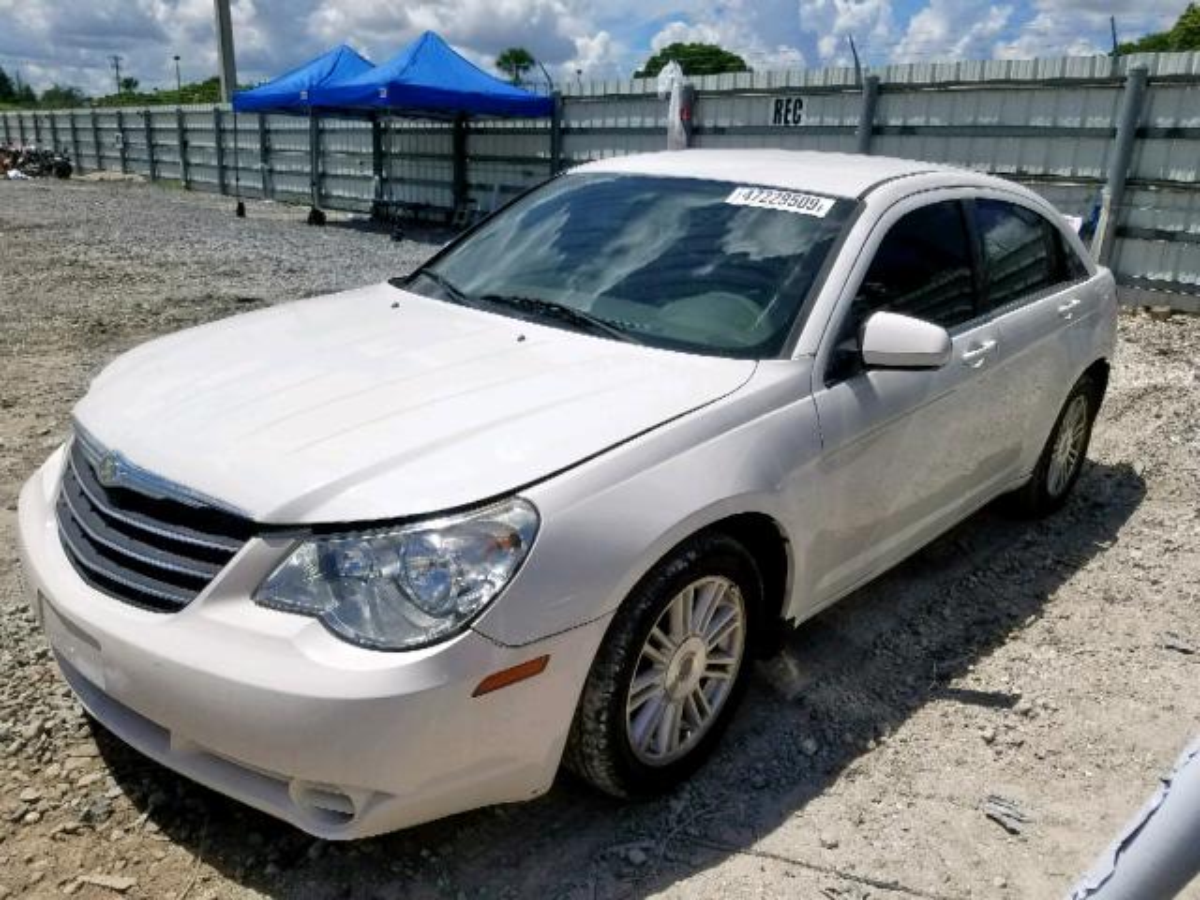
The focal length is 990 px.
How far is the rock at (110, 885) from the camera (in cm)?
226.2
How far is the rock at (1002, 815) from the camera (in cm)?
268.6
